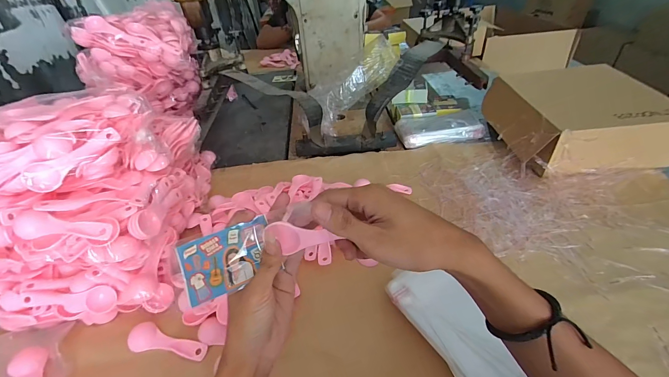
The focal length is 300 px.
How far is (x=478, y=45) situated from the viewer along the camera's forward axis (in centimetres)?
113.0

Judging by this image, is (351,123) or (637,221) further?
(351,123)

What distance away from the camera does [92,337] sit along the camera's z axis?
413mm

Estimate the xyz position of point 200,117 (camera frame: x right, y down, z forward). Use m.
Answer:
(-0.323, -0.170, 0.718)

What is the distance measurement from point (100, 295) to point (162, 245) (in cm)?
9.5

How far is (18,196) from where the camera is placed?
1.228ft

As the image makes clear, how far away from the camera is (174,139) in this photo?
0.538m

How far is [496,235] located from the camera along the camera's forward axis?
46.6 centimetres

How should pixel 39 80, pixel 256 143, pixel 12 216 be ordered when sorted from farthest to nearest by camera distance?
1. pixel 39 80
2. pixel 256 143
3. pixel 12 216

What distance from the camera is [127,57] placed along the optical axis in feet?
2.091

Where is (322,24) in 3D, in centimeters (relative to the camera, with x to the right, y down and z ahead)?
(-3.3, -43.1, 78.3)

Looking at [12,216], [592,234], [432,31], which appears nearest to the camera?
[12,216]

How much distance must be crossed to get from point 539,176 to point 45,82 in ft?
5.052

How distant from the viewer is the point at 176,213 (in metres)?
0.487

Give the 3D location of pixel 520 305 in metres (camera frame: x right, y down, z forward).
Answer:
(0.142, 0.089, 0.228)

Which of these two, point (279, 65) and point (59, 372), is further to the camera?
point (279, 65)

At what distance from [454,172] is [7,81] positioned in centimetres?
135.3

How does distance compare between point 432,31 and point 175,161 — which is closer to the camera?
point 175,161

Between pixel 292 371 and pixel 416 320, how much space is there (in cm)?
16.0

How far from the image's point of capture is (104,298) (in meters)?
0.405

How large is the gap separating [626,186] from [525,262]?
349 millimetres

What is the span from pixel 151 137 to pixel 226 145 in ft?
1.061

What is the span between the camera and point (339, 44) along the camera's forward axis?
2.642ft
